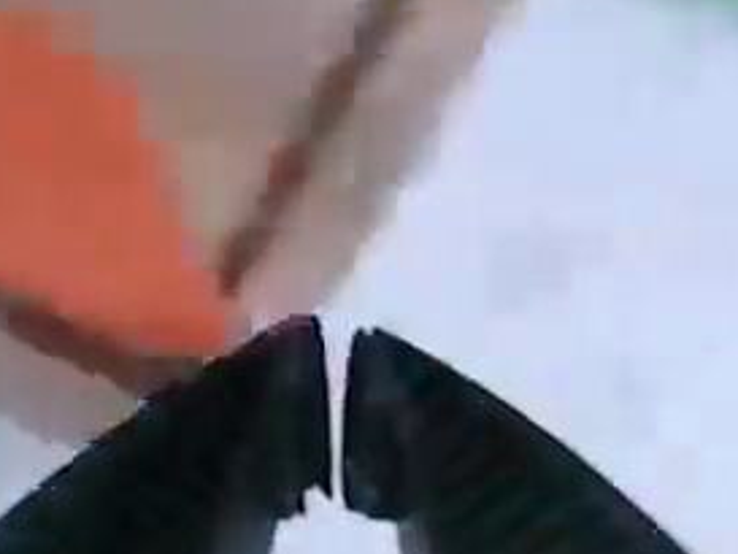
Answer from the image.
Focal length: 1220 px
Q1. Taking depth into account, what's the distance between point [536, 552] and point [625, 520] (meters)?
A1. Roughly 0.009m.

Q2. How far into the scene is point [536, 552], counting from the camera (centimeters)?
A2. About 10.0cm from the camera.

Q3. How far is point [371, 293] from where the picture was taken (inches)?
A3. It's roughly 6.4in from the lens.

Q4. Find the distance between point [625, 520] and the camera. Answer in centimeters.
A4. That's 10.4cm.

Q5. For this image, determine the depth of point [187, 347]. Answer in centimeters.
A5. Depth: 16.1cm.

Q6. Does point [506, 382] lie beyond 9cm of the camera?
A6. yes

